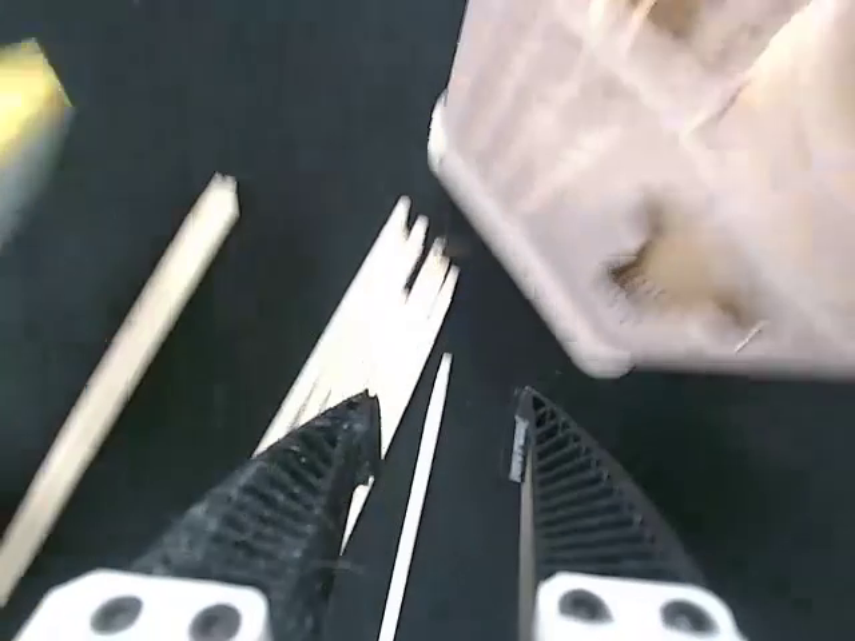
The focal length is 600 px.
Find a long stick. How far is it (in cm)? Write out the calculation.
Location: (211, 217)
Edges: (90, 376), (127, 398)
Apparent size = √((127 - 90)² + (398 - 376)²) = 43 px
True size ≈ 1.8 cm
Depth = focal length × true size / apparent size = 600 × 1.8 / 43 = 25.1 cm
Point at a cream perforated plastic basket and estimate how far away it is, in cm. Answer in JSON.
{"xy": [648, 163], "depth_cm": 15.6}
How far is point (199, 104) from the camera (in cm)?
27.3
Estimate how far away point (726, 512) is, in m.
0.282
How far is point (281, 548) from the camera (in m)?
0.087
